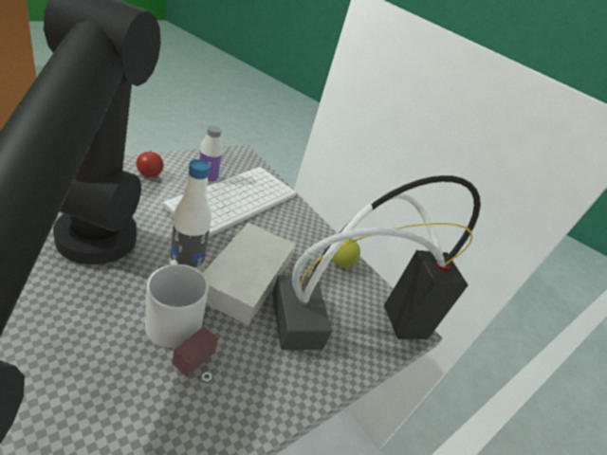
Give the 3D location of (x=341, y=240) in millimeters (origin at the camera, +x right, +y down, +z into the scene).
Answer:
(56, 19, 594)

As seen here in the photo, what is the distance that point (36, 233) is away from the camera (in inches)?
14.55

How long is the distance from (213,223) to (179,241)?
7.23 inches

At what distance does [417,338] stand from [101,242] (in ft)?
1.952

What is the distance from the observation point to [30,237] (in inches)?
14.24

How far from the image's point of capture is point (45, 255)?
68.9cm

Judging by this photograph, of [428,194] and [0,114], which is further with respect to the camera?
[0,114]

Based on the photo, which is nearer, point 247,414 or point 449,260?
point 247,414

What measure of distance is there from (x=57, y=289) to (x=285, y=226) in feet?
1.519

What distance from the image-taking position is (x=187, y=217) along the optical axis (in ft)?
2.083

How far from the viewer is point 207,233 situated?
0.674 metres

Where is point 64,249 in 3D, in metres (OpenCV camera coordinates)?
(-0.399, 0.037, 0.679)

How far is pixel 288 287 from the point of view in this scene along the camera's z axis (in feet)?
2.317

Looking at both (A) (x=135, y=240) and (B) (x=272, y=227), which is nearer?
(A) (x=135, y=240)

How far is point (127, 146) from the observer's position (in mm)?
2428

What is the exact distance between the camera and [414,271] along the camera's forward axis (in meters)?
0.717

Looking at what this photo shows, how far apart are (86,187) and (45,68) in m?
0.212
